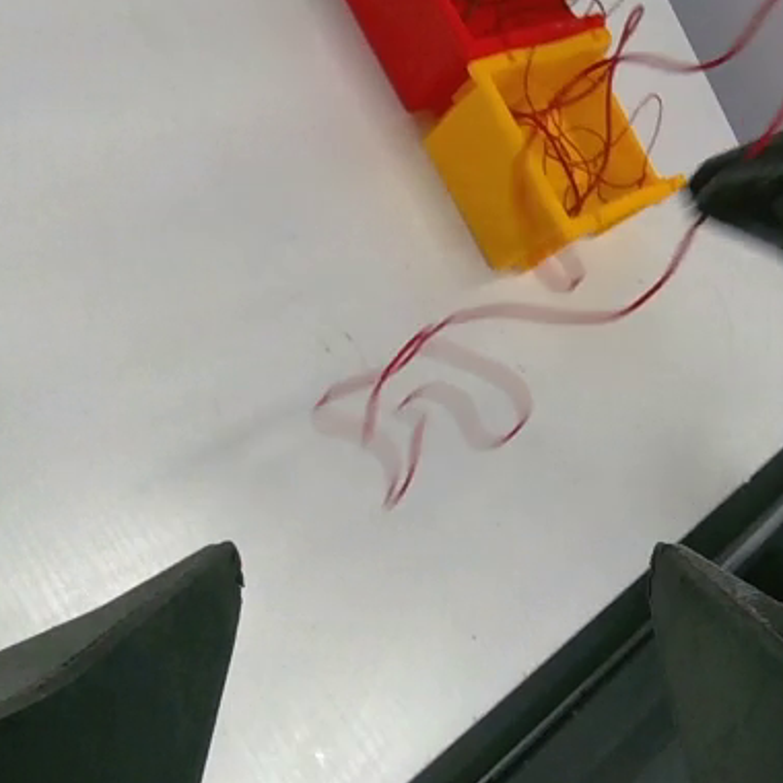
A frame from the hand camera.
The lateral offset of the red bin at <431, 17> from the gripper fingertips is 0.5 inches to the left.
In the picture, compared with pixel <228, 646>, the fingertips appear higher.
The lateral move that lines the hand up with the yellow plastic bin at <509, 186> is 1.4 inches to the right.
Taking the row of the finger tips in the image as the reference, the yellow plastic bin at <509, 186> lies above it.
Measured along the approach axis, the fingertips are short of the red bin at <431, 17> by 17.0 inches.
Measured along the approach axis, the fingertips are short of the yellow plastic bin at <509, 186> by 14.6 inches.
